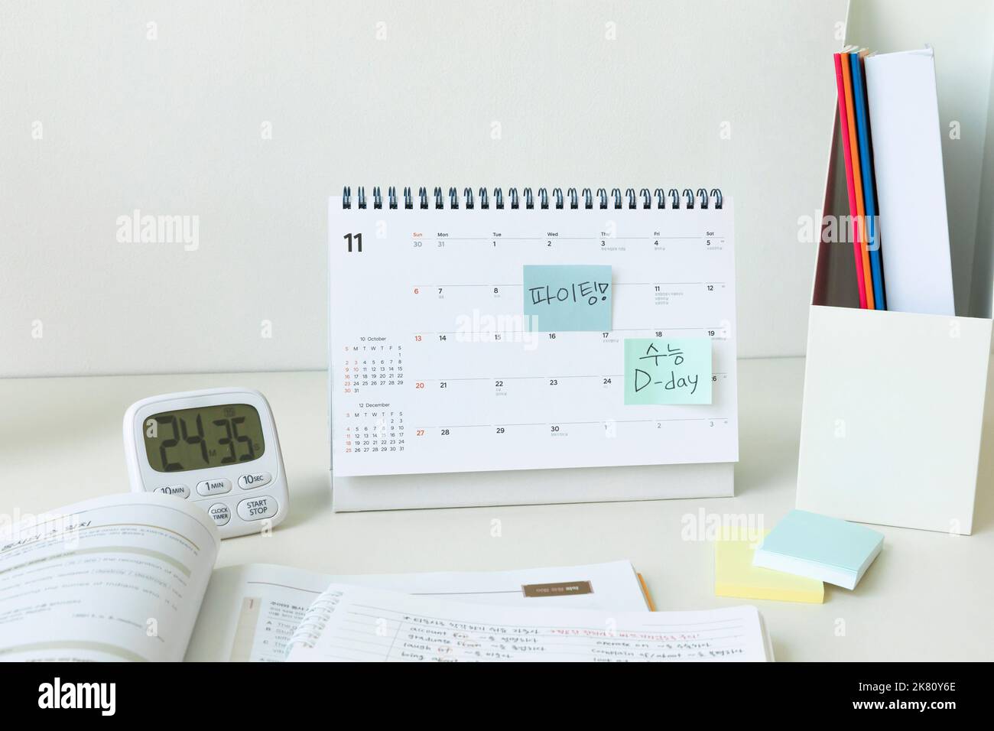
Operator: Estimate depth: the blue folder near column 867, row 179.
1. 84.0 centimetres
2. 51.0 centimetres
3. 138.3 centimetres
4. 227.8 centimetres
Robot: 1. 84.0 centimetres
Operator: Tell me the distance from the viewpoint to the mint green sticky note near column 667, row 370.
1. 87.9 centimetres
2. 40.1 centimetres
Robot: 1. 87.9 centimetres
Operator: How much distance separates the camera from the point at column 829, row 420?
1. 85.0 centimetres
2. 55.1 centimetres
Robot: 1. 85.0 centimetres
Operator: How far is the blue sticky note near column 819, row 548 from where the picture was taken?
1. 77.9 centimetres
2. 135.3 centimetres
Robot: 1. 77.9 centimetres
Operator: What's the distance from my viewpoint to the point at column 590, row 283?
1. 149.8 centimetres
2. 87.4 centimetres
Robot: 2. 87.4 centimetres
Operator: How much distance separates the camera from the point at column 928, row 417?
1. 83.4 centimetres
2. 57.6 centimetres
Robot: 1. 83.4 centimetres
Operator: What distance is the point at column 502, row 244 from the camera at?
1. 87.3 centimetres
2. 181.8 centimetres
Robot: 1. 87.3 centimetres
